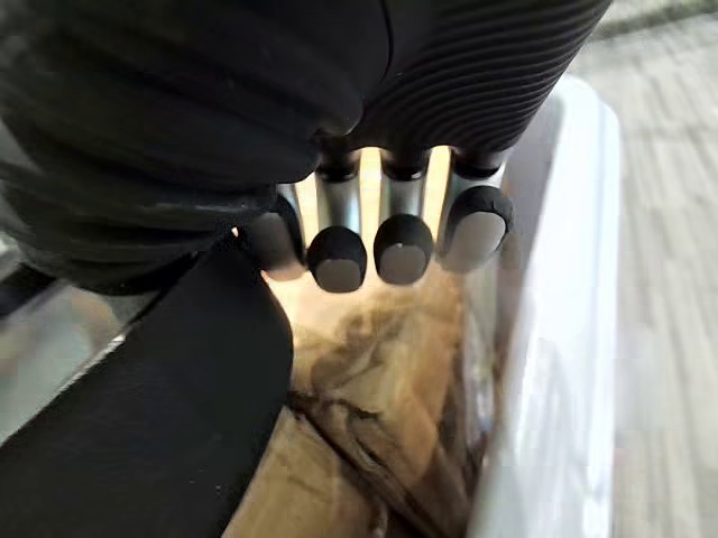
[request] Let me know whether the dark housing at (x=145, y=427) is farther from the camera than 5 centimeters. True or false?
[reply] True
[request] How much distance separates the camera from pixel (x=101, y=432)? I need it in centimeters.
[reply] Somewhere near 6.1 centimeters.
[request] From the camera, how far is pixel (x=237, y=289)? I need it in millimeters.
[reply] Looks like 90 millimeters.
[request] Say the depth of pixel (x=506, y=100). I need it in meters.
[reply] Roughly 0.070 meters.
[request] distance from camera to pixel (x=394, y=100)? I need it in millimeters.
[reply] Close to 70 millimeters.
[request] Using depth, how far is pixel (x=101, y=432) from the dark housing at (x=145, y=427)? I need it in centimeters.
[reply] That's roughly 0.7 centimeters.
